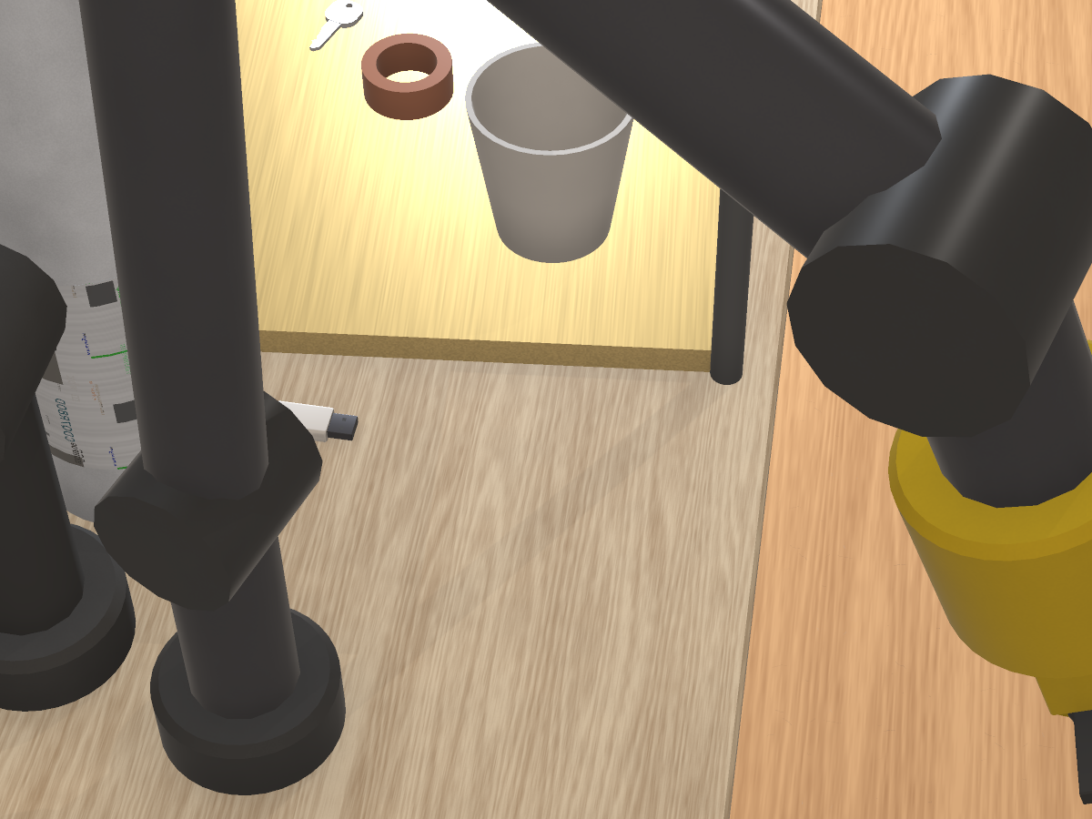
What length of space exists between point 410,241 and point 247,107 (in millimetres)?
136

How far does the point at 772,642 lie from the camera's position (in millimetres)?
1955

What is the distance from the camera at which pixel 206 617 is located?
2.918ft

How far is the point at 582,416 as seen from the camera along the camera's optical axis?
1093mm

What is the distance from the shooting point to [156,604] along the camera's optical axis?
1.023m

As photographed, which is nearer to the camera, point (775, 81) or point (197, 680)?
point (775, 81)

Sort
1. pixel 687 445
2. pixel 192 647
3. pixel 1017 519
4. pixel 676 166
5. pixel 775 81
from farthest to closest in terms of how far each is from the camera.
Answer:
pixel 676 166
pixel 687 445
pixel 192 647
pixel 1017 519
pixel 775 81

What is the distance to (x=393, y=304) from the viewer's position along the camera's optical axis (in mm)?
1122

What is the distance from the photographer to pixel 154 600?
40.35 inches

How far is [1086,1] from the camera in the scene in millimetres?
2513

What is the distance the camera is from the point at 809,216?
545 mm

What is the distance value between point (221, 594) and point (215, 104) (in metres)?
0.221

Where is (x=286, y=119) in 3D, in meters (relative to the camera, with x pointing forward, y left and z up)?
(1.213, 0.136, 0.151)

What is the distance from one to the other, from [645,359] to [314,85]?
0.257 metres

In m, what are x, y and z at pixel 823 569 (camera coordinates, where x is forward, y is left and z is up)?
(2.006, -0.239, -0.138)

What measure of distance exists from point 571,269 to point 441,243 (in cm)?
6.7

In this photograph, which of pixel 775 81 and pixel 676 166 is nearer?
pixel 775 81
